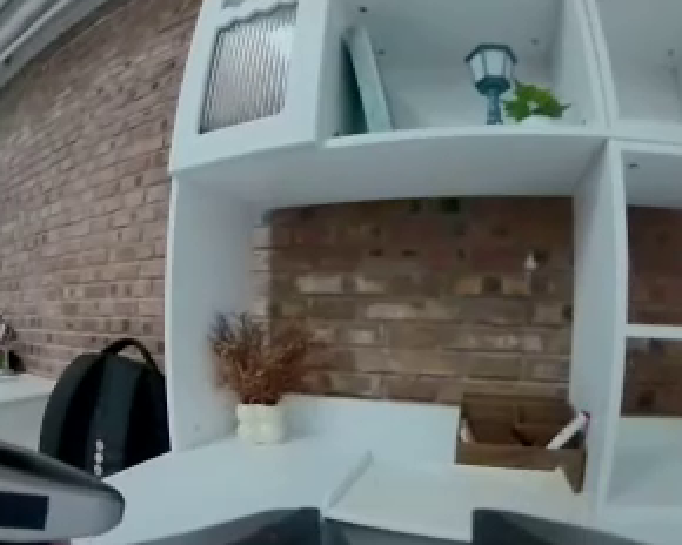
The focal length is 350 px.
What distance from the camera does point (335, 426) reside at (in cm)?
69.9

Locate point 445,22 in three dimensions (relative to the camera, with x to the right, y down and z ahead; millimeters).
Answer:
(182, -485, 604)

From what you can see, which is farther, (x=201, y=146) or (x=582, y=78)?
(x=201, y=146)

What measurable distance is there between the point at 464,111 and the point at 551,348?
20.76 inches

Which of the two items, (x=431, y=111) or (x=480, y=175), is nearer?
(x=480, y=175)

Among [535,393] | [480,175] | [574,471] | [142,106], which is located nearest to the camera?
[574,471]

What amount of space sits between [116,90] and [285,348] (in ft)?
4.238

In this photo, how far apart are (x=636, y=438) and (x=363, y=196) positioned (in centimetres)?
72.4

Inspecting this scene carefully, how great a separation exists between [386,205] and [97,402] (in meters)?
0.777

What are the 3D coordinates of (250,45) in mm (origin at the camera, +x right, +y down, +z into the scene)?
(-169, -410, 605)

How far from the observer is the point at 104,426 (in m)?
0.628

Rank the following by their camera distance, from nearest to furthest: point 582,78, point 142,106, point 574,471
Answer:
point 574,471 < point 582,78 < point 142,106

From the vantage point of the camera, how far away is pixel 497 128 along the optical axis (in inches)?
17.21

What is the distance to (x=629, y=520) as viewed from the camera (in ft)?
0.922

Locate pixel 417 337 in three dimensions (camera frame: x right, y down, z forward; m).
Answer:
(0.165, 0.139, 0.744)

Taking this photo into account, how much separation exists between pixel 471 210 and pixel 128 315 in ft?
3.451

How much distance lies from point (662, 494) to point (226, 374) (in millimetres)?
763

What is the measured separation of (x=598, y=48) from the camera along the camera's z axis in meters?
0.398

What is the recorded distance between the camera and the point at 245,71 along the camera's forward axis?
599mm

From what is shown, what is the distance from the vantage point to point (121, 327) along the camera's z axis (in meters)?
1.081

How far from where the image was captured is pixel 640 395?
540 mm

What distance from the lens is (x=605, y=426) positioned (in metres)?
0.342

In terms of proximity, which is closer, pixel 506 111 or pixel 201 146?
pixel 506 111
